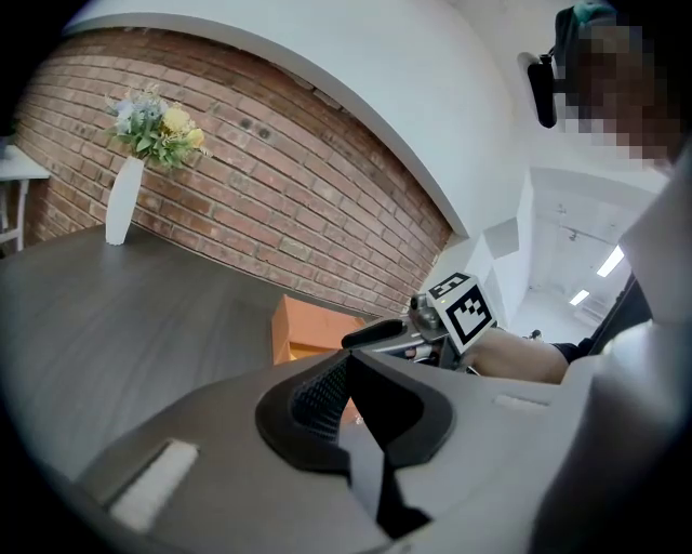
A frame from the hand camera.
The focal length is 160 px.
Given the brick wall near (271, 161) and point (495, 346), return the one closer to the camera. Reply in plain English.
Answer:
Between the brick wall near (271, 161) and point (495, 346), the one closer to the camera is point (495, 346).
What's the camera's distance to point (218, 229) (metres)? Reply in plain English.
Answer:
In this image, the depth of point (218, 229) is roughly 0.423 metres.
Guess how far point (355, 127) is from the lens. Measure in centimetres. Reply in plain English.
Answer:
Point (355, 127) has a depth from the camera of 47.3 centimetres.
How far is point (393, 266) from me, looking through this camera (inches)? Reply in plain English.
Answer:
Point (393, 266) is at a depth of 31.4 inches.
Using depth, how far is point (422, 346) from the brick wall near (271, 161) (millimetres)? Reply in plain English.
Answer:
Going straight from point (422, 346) to the brick wall near (271, 161) covers 604 millimetres.
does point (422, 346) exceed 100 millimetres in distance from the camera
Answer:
yes
